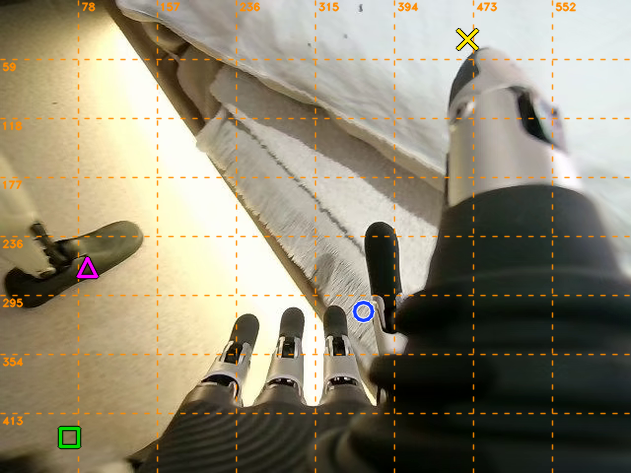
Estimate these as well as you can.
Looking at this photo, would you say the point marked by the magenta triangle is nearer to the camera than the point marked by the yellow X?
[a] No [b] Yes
[a] No
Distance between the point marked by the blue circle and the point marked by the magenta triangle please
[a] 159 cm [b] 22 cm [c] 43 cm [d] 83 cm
[c] 43 cm
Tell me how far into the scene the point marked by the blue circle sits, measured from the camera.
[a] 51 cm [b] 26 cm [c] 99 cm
[b] 26 cm
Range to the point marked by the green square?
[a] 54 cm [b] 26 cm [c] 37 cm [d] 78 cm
[c] 37 cm
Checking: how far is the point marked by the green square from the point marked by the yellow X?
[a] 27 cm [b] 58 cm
[b] 58 cm
